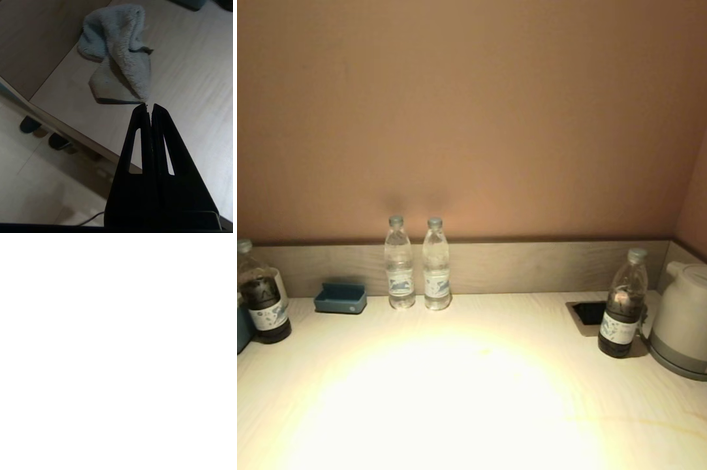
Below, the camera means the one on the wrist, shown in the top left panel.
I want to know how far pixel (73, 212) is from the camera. The range from the camera to pixel (73, 212) is 90.3 cm.
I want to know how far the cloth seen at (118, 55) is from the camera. The range from the camera to the cloth seen at (118, 55) is 31.2 cm.
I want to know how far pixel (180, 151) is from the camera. The range from the camera to pixel (180, 151) is 9.5 cm.
